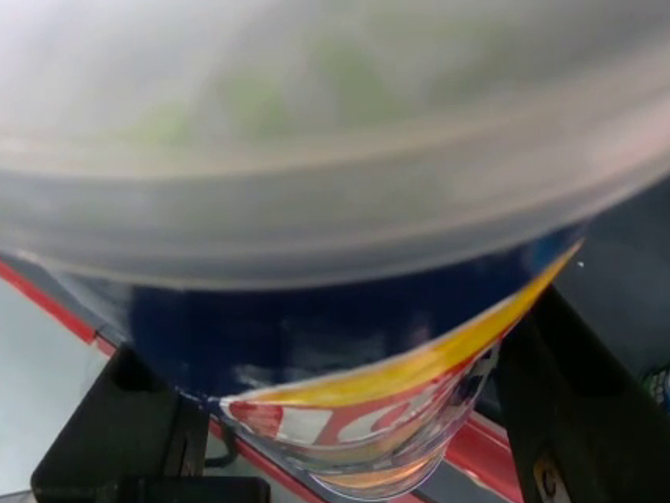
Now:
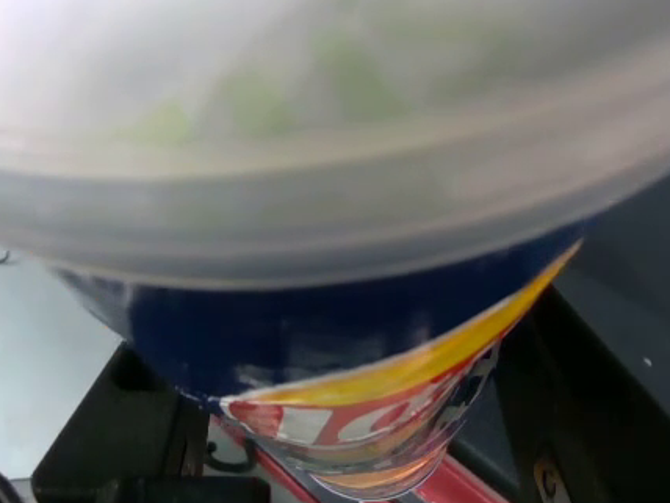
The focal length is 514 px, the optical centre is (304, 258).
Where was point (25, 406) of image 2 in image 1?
out of view
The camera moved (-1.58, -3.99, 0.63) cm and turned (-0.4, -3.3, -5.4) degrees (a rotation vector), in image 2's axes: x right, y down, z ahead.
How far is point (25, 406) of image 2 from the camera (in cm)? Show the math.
In image 1: out of view, so can't triangulate
Estimated depth ≈ 124.7 cm
